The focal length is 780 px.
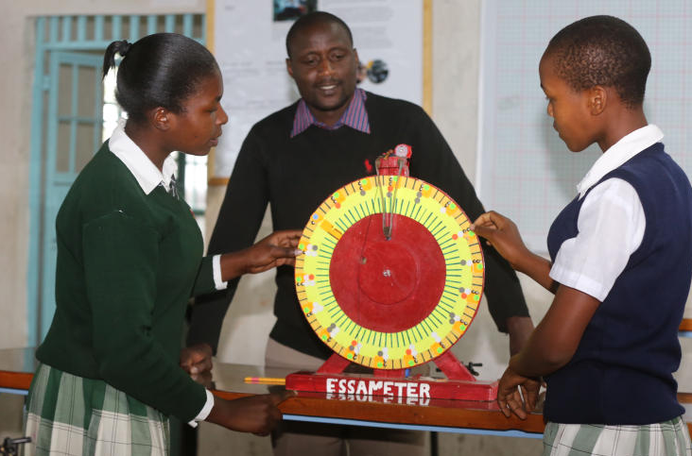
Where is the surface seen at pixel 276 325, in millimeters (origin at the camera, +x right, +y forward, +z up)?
(-211, 2385, -296)

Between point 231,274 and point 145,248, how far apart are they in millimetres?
598

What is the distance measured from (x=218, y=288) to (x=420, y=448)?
29.2 inches

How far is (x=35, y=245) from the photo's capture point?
15.3 feet

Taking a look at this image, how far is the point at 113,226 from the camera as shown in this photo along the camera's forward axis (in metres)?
1.43

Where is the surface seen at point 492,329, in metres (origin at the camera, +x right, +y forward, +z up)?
(0.64, 3.42, -0.44)

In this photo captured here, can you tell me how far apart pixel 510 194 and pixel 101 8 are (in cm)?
240

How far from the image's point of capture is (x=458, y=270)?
1.79 metres

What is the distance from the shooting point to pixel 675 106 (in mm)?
3191

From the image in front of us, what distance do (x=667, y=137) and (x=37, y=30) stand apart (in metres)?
3.43

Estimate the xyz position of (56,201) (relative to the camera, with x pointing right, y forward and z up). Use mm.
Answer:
(-1804, 4886, 165)

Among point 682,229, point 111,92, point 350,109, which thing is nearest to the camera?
point 682,229

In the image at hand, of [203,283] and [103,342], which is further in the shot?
[203,283]

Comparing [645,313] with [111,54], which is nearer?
[645,313]

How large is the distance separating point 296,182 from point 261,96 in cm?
149

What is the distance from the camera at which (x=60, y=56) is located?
4803mm

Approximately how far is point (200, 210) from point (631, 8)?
16.5 feet

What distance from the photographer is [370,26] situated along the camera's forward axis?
3.48 m

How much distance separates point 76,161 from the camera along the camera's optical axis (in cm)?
506

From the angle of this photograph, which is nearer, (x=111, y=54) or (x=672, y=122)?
(x=111, y=54)

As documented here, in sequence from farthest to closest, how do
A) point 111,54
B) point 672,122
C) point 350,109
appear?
point 672,122 → point 350,109 → point 111,54

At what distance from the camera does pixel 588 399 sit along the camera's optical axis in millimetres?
1424

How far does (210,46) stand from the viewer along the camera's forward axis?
367 centimetres
